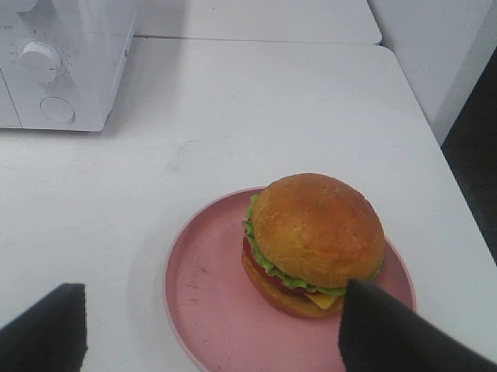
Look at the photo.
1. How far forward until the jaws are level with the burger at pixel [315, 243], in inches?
7.2
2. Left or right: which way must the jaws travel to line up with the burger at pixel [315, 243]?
right
